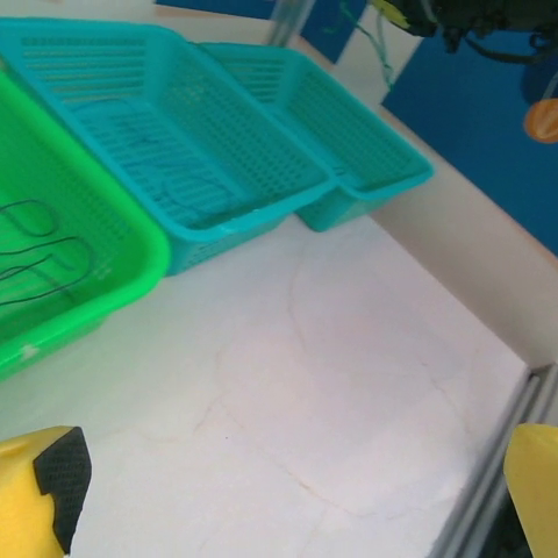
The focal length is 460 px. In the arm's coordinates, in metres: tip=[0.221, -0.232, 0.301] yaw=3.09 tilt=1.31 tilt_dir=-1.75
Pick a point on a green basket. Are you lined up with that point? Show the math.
Green basket: at (79, 320)
Going straight down, the gripper lands: below the image
Error right in the image ≈ -0.071 m
Error up in the image ≈ 0.159 m
Image right, in the arm's axes = (cos(yaw), sin(yaw)) = (cos(3.09), sin(3.09)) = (-0.999, 0.052)
Image up, in the arm's axes = (-sin(yaw), cos(yaw)) = (-0.052, -0.999)
Move = error right × image right + error up × image up = -0.071 × (-0.999, 0.052) + 0.159 × (-0.052, -0.999) = (0.063, -0.163) m
Target = tip + move = (0.221, -0.232) + (0.063, -0.163) = (0.284, -0.395) m
Length of the move = √(0.063² + (-0.163)²) = 0.175 m
Lined up (within 0.02 m)? 0.175 ≥ 0.02, so no
